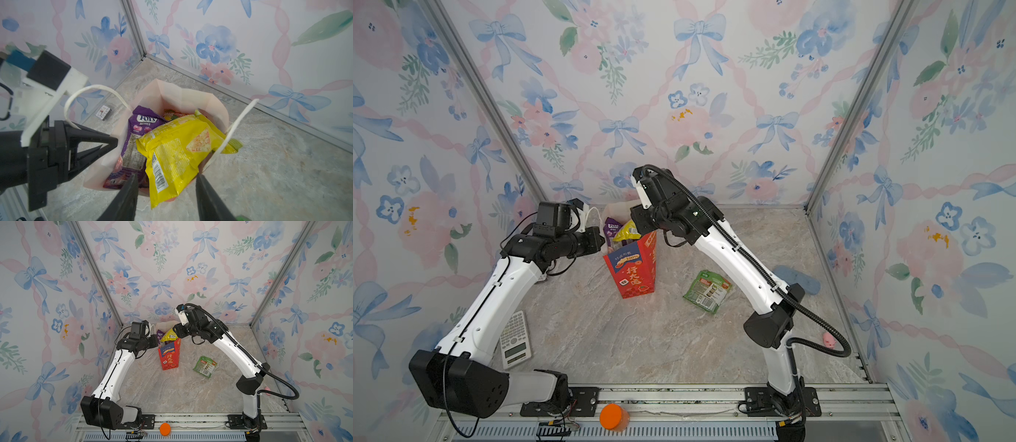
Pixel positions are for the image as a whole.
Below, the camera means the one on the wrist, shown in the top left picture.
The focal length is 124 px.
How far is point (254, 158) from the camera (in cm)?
39.8
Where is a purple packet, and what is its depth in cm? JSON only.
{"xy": [136, 136], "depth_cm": 24.5}
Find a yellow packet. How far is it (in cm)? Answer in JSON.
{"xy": [177, 153], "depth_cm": 17.5}
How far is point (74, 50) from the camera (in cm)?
46.2
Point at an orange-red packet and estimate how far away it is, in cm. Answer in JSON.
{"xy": [173, 113], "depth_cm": 31.6}
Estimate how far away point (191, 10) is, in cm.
40.2
